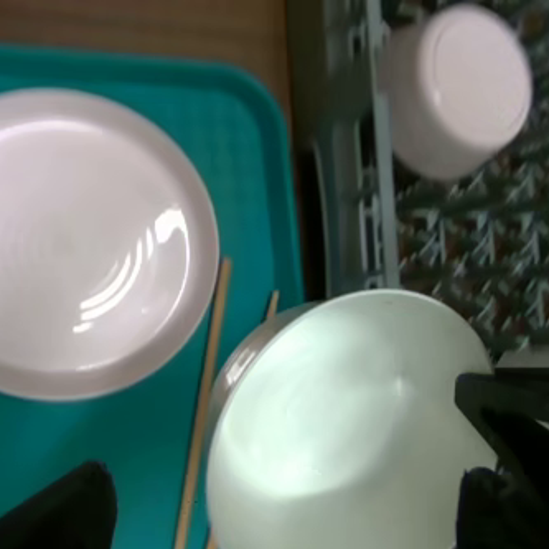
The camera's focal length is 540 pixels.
[request] In the wrist camera image, what side-to-side and up-down translation aligns the tool tip with the white cup at pixel x=454, y=63 (mm)?
[reply] 108 to the right; 57 up
[request] If the gripper moves 700 mm in the direction it points, is it still short of the white cup at pixel x=454, y=63, or not? Answer yes or no.
[reply] no
